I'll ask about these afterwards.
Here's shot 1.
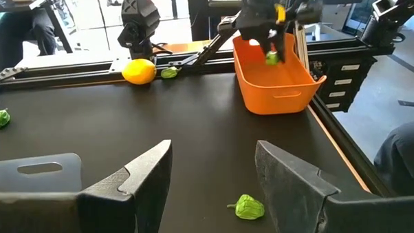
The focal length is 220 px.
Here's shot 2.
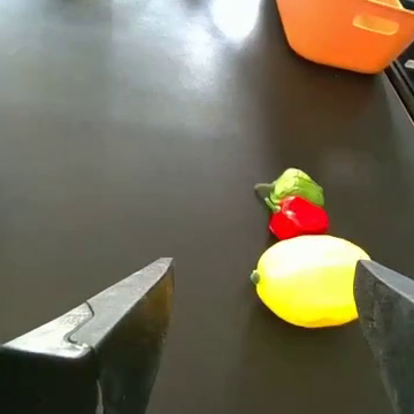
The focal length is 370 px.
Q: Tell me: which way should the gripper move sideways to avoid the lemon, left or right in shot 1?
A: right
